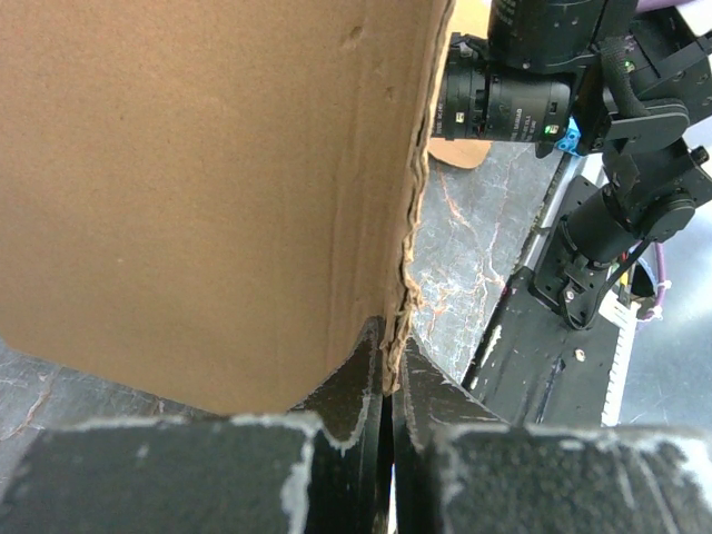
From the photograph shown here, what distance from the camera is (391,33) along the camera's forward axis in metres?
0.084

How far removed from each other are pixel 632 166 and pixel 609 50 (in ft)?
0.491

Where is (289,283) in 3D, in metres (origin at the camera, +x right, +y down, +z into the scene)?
(-0.019, 0.005, 0.141)

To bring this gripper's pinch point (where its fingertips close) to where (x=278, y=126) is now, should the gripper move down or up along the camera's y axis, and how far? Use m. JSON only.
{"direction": "up", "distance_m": 0.049}

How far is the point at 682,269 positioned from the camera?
20.75 inches

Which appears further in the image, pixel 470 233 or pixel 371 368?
pixel 470 233

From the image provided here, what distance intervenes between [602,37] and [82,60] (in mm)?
246

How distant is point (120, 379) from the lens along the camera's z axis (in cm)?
24.9

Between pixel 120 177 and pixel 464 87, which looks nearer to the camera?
pixel 120 177

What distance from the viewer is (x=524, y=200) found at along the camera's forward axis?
0.488m

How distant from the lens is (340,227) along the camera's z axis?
0.119 meters

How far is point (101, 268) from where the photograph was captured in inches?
6.62

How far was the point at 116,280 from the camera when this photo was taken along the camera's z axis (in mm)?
172

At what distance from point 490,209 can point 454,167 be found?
0.055 metres

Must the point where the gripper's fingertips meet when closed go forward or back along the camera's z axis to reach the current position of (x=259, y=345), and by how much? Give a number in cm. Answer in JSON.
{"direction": "forward", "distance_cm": 2.4}

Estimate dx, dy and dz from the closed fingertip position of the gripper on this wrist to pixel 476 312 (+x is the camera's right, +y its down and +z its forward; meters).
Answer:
(0.090, 0.018, 0.242)

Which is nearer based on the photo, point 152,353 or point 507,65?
point 152,353

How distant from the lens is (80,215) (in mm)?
149

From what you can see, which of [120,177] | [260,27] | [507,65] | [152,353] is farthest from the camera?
[507,65]

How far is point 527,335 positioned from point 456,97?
21.7 cm

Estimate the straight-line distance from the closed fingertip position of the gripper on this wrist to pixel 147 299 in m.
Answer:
0.089

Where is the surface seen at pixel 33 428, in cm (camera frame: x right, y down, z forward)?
(-16.3, 8.2, 25.6)

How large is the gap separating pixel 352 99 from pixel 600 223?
39.8 centimetres

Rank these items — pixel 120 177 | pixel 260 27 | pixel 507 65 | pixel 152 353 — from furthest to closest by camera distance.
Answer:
pixel 507 65 > pixel 152 353 > pixel 120 177 > pixel 260 27

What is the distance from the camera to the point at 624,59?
0.830ft

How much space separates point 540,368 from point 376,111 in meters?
0.342

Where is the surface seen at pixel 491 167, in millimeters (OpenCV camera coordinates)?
(142, -105, 495)
